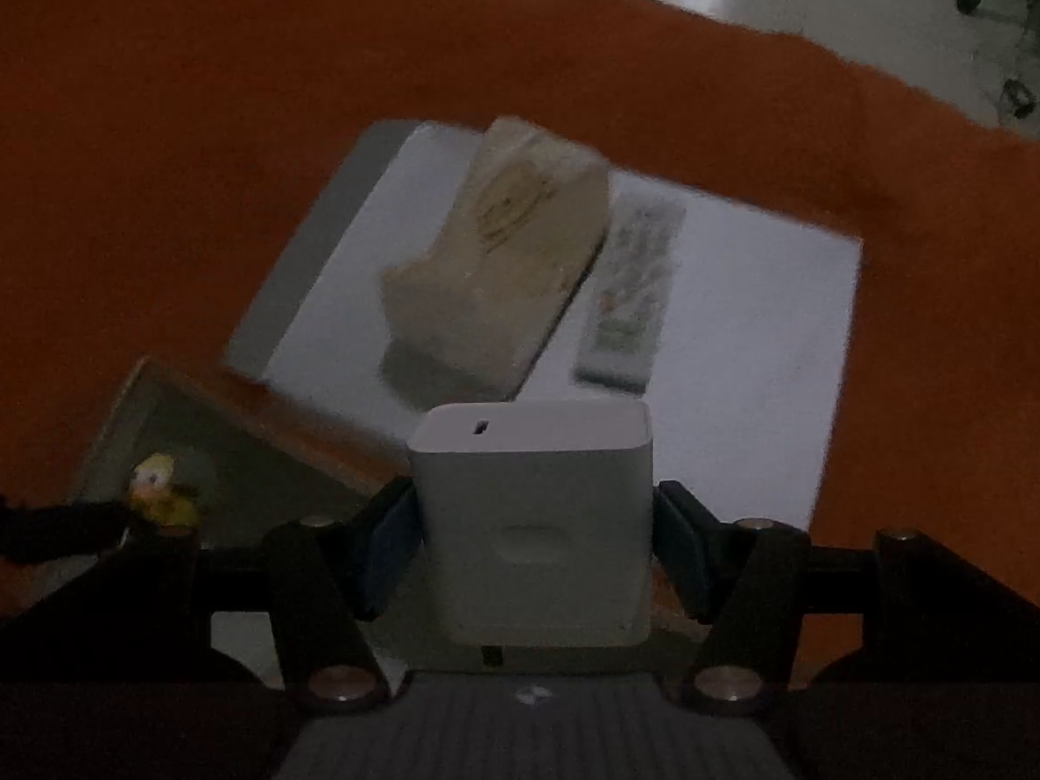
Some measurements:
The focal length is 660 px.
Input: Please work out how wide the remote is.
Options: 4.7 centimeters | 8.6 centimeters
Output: 4.7 centimeters
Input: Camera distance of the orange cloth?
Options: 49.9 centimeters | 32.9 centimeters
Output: 49.9 centimeters
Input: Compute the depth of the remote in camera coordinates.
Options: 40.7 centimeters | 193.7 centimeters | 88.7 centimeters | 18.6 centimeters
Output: 40.7 centimeters
